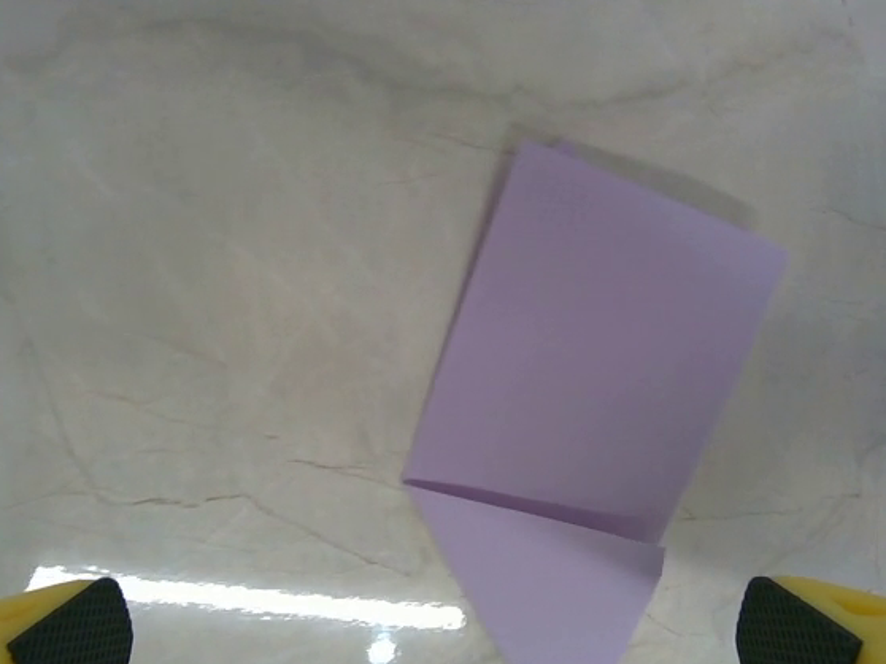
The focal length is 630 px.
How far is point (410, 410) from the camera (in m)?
0.18
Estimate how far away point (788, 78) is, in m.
0.21
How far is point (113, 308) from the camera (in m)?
0.15
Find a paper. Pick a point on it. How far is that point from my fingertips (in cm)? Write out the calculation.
Where the fingertips would meet: pixel (431, 611), depth: about 9.3 cm
Paper: pixel (613, 308), depth: about 20.5 cm
Forward = object depth - fingertip depth = 20.5 - 9.3 = 11.2 cm
Right of the fingertips: about 6.1 cm
Down from the fingertips: about -5.7 cm
Total distance = sqrt(forward^2 + right^2 + down^2) = sqrt(11.2^2 + 6.1^2 + (-5.7)^2) = 14.0 cm
